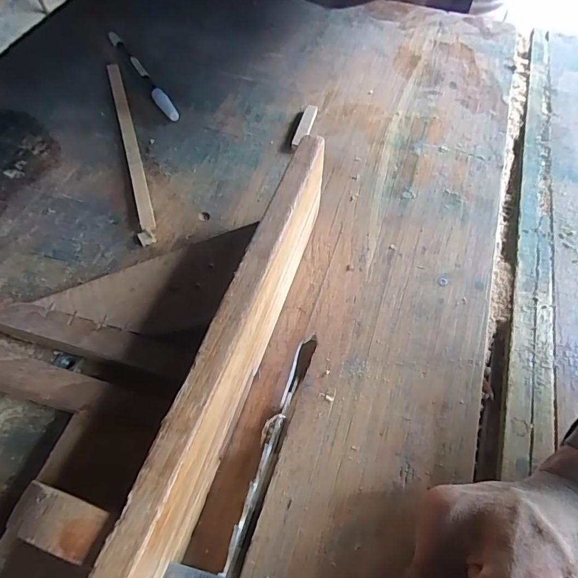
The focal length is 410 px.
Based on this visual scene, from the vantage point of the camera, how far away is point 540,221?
317 mm

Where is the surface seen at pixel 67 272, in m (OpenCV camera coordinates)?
(-0.145, -0.009, 0.285)

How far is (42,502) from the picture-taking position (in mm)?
158

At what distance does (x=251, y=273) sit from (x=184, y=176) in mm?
166

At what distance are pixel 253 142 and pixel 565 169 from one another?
0.862 ft

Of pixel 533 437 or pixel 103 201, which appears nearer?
pixel 533 437

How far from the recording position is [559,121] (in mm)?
387

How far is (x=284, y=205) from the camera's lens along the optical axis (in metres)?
0.23

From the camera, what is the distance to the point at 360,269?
11.34 inches

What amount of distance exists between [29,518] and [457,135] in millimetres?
399

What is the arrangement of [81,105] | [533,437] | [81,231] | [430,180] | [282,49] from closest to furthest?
[533,437]
[81,231]
[430,180]
[81,105]
[282,49]

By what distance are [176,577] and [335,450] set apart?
0.316ft

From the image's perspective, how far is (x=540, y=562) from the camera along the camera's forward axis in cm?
12.8

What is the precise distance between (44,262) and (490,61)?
45.1 centimetres

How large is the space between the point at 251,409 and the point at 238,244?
11.0 centimetres

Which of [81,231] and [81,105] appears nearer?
[81,231]

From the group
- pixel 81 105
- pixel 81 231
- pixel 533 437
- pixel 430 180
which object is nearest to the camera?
pixel 533 437

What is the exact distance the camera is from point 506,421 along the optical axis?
22.4 centimetres

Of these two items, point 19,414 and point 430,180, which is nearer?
point 19,414

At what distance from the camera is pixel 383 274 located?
28.7 cm

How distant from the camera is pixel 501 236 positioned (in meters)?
0.32

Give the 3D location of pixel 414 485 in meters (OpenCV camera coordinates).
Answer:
(0.068, 0.105, 0.204)

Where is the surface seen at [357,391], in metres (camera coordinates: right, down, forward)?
(0.042, 0.062, 0.235)
